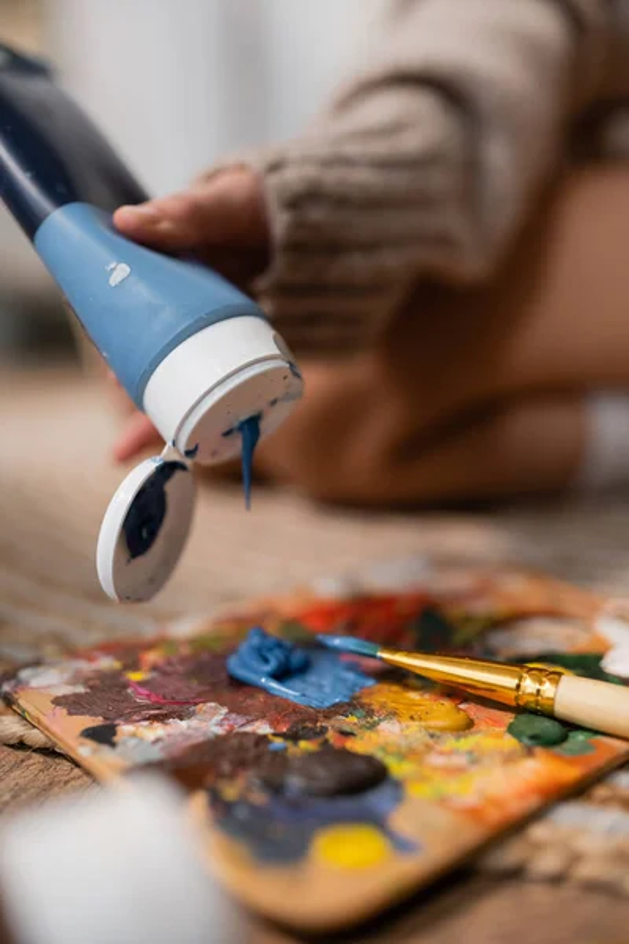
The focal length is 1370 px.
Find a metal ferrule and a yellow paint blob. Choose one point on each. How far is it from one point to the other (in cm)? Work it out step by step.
Metal ferrule: at (485, 678), depth: about 37.5 cm
Yellow paint blob: at (415, 707), depth: about 37.9 cm
Gap in the image plane: about 2.1 cm
Depth gap = 37.9 - 37.5 = 0.4 cm
Straight-line distance = sqrt(gap in the image plane^2 + depth gap^2) = sqrt(2.1^2 + 0.4^2) = 2.1 cm
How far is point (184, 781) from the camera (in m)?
0.341
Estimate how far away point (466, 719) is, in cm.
36.9
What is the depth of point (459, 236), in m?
0.552
